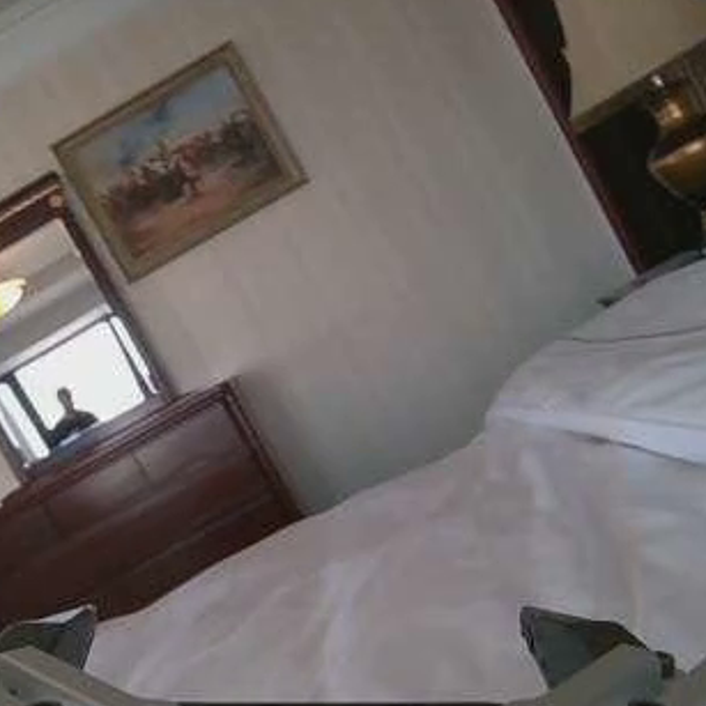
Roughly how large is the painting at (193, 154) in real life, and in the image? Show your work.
True size ≈ 79.6 cm
Endpoints: (89, 216), (268, 111)
Size in the image = sqrt((268 - 89)^2 + (216 - 111)^2) = 208 px
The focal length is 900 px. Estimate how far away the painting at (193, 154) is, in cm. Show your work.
Depth = focal length * true size / size in the image = 900 * 79.6 / 208 = 344.4 cm
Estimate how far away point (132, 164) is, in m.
3.468
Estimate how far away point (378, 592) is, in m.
0.937
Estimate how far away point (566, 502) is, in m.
0.916
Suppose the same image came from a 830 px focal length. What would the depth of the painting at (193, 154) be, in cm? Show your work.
Depth = focal length * true size / size in the image = 830 * 79.6 / 208 = 317.6 cm
